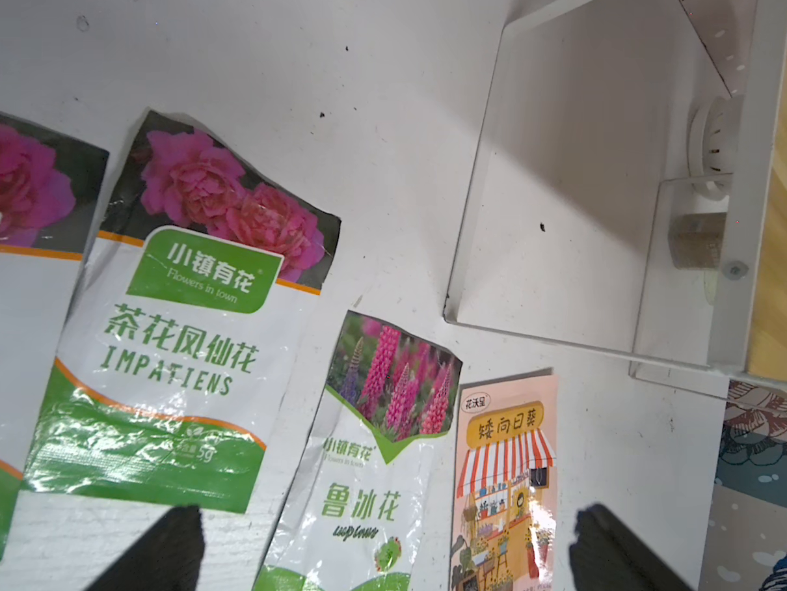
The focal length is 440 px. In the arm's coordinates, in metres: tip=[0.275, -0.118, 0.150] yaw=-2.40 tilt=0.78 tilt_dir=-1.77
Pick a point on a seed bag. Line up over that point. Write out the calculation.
Seed bag: pixel (211, 257)
Where the gripper would land: (205, 382)
Offset right in the image ~ 0.003 m
Offset up in the image ~ 0.053 m
Image right, in the arm's axes = (cos(yaw), sin(yaw)) = (cos(-2.40), sin(-2.40)) = (-0.737, -0.675)
Image up, in the arm's axes = (-sin(yaw), cos(yaw)) = (0.675, -0.737)
Move = offset right * image right + offset up * image up = 0.003 * (-0.737, -0.675) + 0.053 * (0.675, -0.737) = (0.034, -0.041) m
Goal = tip + move = (0.275, -0.118) + (0.034, -0.041) = (0.309, -0.159) m
Length of the move = sqrt(0.034**2 + (-0.041)**2) = 0.053 m
Lined up before moving (within 0.02 m)? 0.053 >= 0.02, so no
